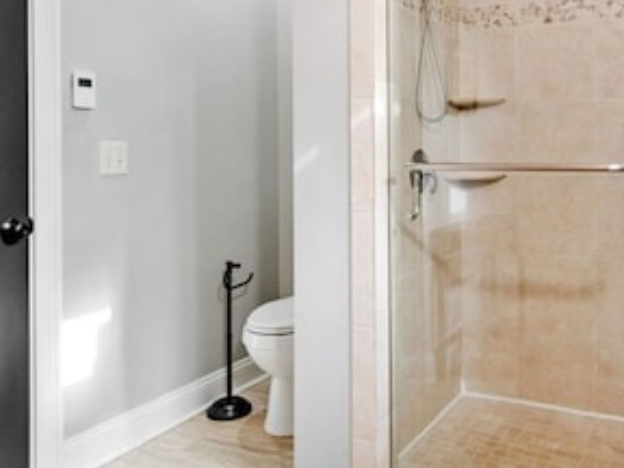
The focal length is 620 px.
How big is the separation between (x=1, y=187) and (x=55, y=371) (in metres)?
0.65

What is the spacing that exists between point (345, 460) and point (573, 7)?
159cm

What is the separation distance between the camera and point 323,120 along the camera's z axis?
1.89 metres

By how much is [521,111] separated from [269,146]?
152cm

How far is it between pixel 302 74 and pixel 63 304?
1.17m

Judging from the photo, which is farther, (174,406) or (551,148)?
(174,406)

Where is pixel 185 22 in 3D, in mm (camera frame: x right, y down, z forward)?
(-525, -912, 2719)

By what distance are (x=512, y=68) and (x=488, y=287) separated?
80 cm

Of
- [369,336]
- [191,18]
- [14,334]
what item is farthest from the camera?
[191,18]

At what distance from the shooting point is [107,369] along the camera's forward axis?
2.57 m

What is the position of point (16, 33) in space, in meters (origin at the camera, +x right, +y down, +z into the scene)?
(-0.92, -0.65, 2.13)

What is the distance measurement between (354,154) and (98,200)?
1090mm

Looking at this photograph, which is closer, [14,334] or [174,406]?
[14,334]

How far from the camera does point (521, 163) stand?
2.02m

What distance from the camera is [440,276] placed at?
7.03 ft

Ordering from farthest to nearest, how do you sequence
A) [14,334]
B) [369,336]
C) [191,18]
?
1. [191,18]
2. [14,334]
3. [369,336]

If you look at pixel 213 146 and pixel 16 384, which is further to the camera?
pixel 213 146

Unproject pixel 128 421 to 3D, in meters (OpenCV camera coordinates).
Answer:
(-0.66, 0.69, 2.66)

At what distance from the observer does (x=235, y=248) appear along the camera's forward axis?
3077mm

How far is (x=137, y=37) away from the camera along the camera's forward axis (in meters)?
2.53

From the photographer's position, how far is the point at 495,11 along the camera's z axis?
202 centimetres

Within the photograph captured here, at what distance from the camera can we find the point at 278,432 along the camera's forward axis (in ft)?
8.76

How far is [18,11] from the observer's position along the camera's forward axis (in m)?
2.13
